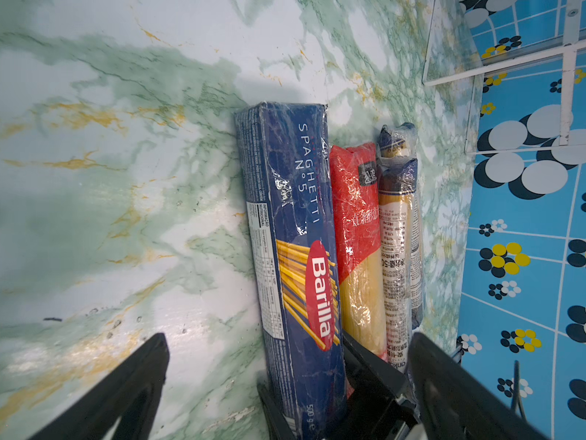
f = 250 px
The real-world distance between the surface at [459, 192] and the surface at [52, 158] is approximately 68 cm.
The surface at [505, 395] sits 64 cm from the camera.
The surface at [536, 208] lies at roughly 61 cm from the camera.
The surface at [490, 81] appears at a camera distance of 69 cm.
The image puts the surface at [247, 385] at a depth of 21 cm.
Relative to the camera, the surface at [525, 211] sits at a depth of 63 cm.
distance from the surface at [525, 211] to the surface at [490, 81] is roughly 35 cm
